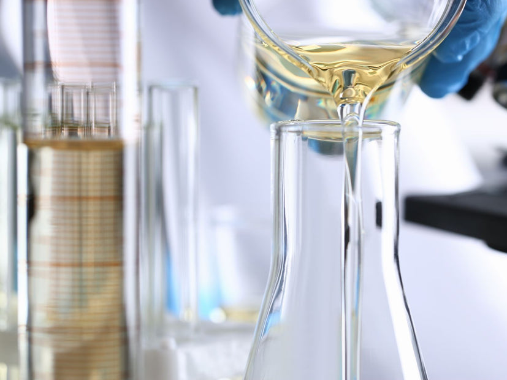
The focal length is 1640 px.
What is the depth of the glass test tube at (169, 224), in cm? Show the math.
Endpoints: (169, 82), (169, 332)
Actual size ≈ 7.6 cm
Apparent size = 332 - 82 = 250 px
Distance = focal length × actual size / apparent size = 1640 × 7.6 / 250 = 49.9 cm
